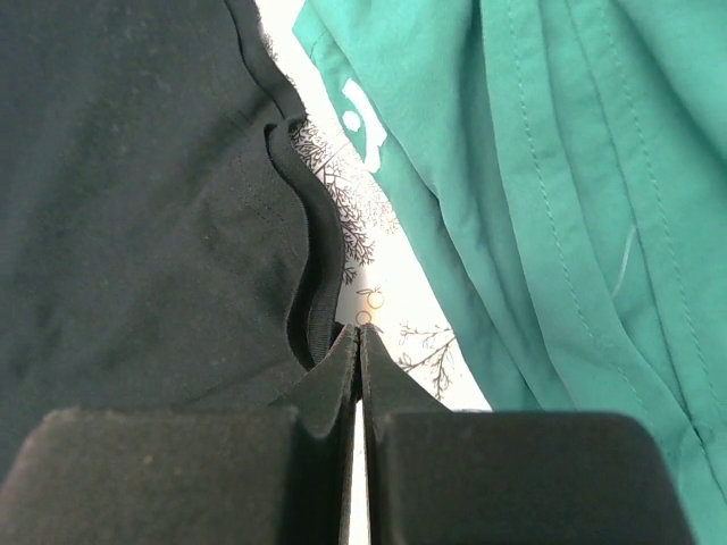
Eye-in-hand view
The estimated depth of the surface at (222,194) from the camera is 7.4 inches.
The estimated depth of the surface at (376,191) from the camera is 6.6 inches.
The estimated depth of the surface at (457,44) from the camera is 5.2 inches.
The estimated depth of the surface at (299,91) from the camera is 6.9 inches.
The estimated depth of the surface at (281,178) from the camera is 6.9 inches.
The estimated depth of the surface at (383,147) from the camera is 6.0 inches.
